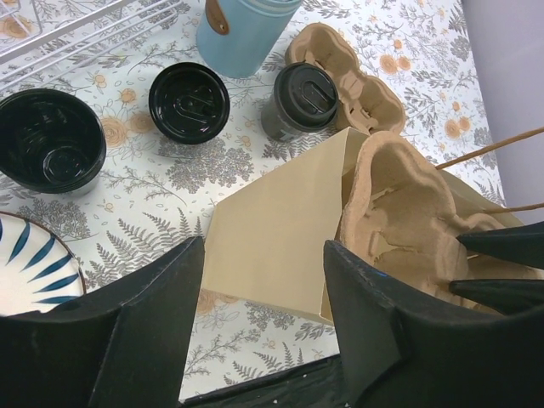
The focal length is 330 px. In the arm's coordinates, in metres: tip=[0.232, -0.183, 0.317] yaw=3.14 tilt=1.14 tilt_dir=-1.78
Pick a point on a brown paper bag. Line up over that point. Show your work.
Brown paper bag: pixel (270, 229)
Where the gripper would land: (167, 268)
Offset right in the picture ≈ 0.046 m
Offset up in the picture ≈ 0.023 m
Picture right, in the arm's axes = (cos(yaw), sin(yaw)) = (cos(3.14), sin(3.14)) = (-1.000, 0.002)
Picture up, in the arm's axes = (-sin(yaw), cos(yaw)) = (-0.002, -1.000)
Move = offset right × picture right + offset up × picture up = 0.046 × (-1.000, 0.002) + 0.023 × (-0.002, -1.000) = (-0.046, -0.023) m
Goal = tip + move = (0.232, -0.183) + (-0.046, -0.023) = (0.186, -0.206) m
Length of the move = √((-0.046)² + (-0.023)²) = 0.051 m
Lined up already (within 0.02 m)? 0.051 ≥ 0.02, so no
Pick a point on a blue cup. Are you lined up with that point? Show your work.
Blue cup: pixel (239, 31)
Where the gripper would land: (167, 268)
Offset right in the picture ≈ 0.051 m
Offset up in the picture ≈ 0.277 m
Picture right, in the arm's axes = (cos(yaw), sin(yaw)) = (cos(3.14), sin(3.14)) = (-1.000, 0.002)
Picture up, in the arm's axes = (-sin(yaw), cos(yaw)) = (-0.002, -1.000)
Move = offset right × picture right + offset up × picture up = 0.051 × (-1.000, 0.002) + 0.277 × (-0.002, -1.000) = (-0.052, -0.277) m
Goal = tip + move = (0.232, -0.183) + (-0.052, -0.277) = (0.180, -0.460) m
Length of the move = √((-0.052)² + (-0.277)²) = 0.282 m
Lined up (within 0.02 m)? 0.282 ≥ 0.02, so no
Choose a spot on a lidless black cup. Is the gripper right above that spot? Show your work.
Lidless black cup: pixel (52, 133)
Where the gripper would land: (167, 268)
Offset right in the picture ≈ -0.131 m
Offset up in the picture ≈ 0.130 m
Picture right, in the arm's axes = (cos(yaw), sin(yaw)) = (cos(3.14), sin(3.14)) = (-1.000, 0.002)
Picture up, in the arm's axes = (-sin(yaw), cos(yaw)) = (-0.002, -1.000)
Move = offset right × picture right + offset up × picture up = -0.131 × (-1.000, 0.002) + 0.130 × (-0.002, -1.000) = (0.131, -0.130) m
Goal = tip + move = (0.232, -0.183) + (0.131, -0.130) = (0.363, -0.313) m
Length of the move = √(0.131² + (-0.130)²) = 0.185 m
Lined up (within 0.02 m)? 0.185 ≥ 0.02, so no
